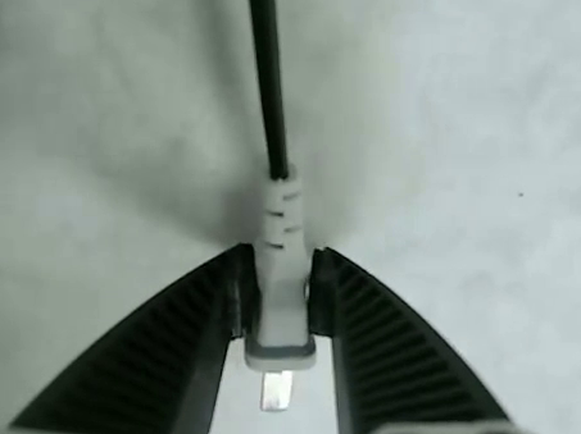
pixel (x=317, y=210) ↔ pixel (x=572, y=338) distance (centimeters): 7
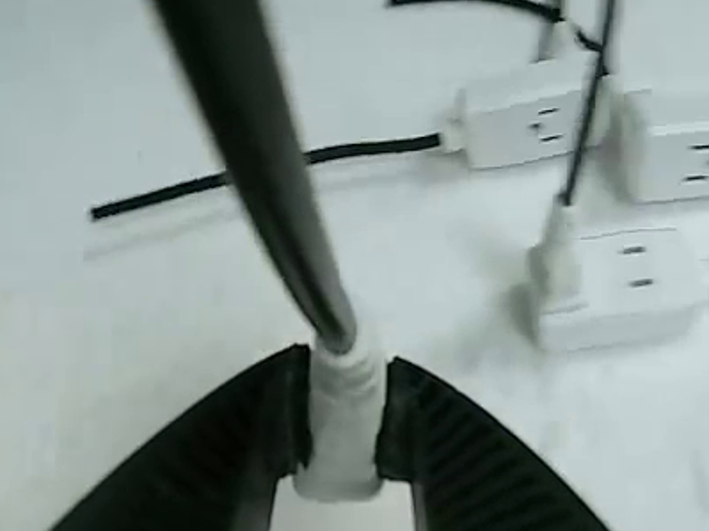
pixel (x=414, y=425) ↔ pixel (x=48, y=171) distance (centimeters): 30
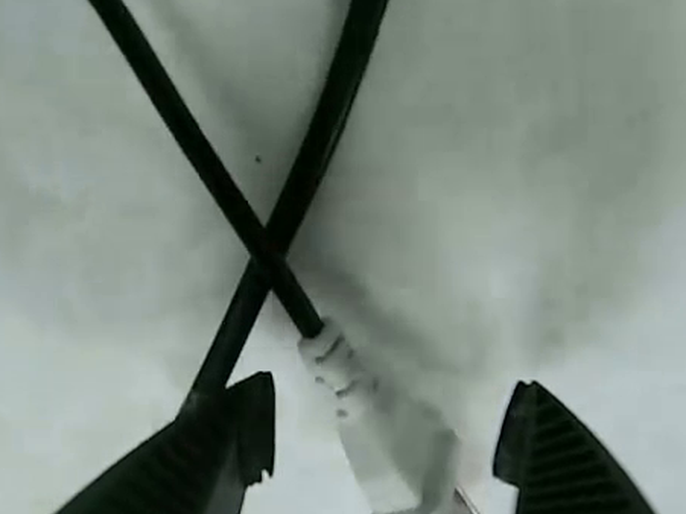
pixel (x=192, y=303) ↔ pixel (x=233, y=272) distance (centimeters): 1
